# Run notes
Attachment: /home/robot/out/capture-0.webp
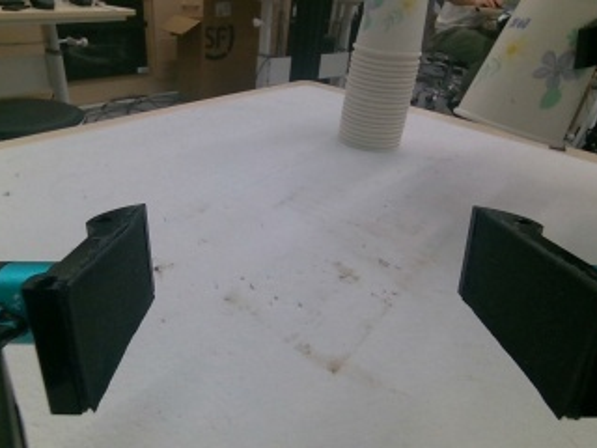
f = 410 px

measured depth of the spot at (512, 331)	88 millimeters
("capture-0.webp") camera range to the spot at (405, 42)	404 millimeters
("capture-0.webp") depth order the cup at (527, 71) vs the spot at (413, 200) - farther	The spot at (413, 200)
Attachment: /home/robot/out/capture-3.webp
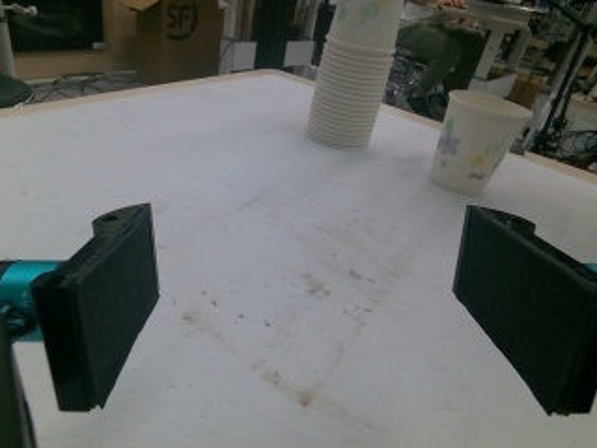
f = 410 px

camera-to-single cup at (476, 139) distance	365 millimeters
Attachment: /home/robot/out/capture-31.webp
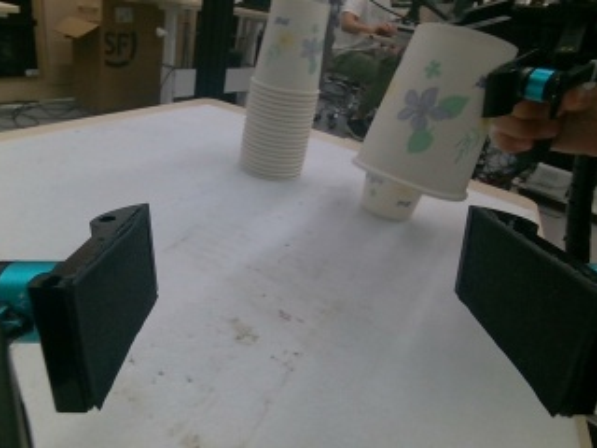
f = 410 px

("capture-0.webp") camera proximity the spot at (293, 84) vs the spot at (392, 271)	The spot at (392, 271)
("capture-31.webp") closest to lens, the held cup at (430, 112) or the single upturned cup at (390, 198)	The held cup
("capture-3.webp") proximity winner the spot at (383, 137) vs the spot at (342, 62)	The spot at (342, 62)
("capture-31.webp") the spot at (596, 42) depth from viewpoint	222 millimeters
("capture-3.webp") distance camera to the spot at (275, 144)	415 millimeters
